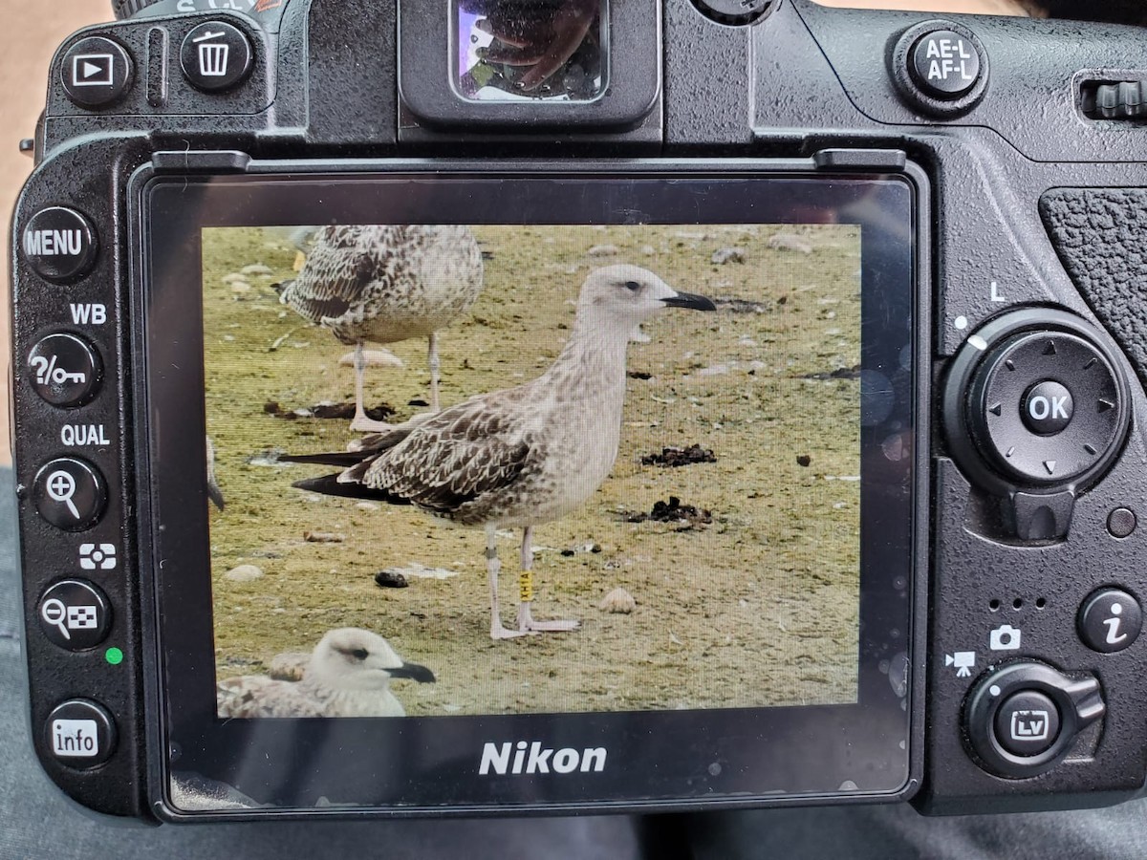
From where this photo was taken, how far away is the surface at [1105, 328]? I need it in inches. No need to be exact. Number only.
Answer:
5
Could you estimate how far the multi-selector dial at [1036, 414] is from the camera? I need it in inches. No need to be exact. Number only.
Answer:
5
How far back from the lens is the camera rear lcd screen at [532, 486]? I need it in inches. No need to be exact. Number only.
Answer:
5
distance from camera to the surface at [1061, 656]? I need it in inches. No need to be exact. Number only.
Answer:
5
